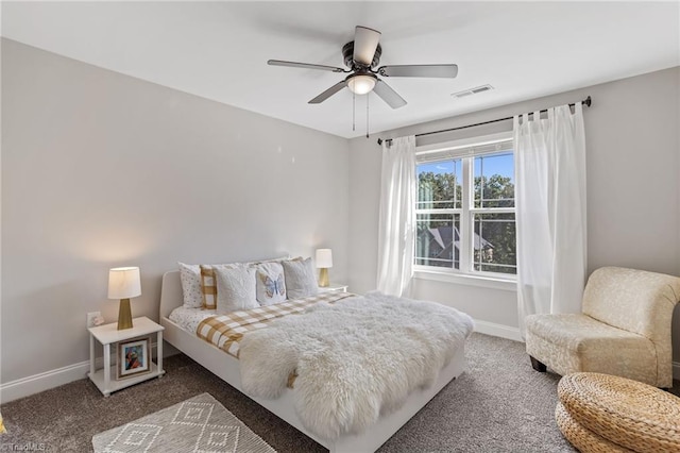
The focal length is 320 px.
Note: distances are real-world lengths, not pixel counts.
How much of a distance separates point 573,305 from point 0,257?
476 centimetres

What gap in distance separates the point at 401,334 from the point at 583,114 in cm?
283

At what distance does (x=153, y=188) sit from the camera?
117 inches

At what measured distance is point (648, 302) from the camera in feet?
7.69

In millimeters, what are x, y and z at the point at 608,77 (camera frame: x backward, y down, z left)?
(-2840, -1339, -2407)

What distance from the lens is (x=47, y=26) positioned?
6.94 feet

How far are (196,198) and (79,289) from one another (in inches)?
48.8

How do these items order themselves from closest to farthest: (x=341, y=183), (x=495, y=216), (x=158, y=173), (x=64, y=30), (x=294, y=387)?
(x=294, y=387)
(x=64, y=30)
(x=158, y=173)
(x=495, y=216)
(x=341, y=183)

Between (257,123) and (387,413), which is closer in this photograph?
(387,413)

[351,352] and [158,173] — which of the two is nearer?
[351,352]

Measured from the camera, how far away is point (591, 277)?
2.92 meters

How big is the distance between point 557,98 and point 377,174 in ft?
7.47

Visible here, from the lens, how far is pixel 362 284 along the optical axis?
4.89 m

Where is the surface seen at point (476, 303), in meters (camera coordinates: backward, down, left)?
(-3.81, 0.93, -1.64)

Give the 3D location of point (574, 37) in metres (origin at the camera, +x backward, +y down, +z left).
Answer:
(-2.23, -1.33, -1.65)

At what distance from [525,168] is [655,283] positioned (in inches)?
58.3

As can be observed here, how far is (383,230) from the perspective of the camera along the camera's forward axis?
14.7ft

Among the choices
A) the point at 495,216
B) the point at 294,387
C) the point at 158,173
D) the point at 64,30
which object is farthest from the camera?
the point at 495,216

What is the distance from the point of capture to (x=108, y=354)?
92.1 inches

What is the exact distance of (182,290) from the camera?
3037mm

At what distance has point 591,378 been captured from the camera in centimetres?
200

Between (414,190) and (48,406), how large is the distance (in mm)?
4055

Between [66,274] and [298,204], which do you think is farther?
[298,204]
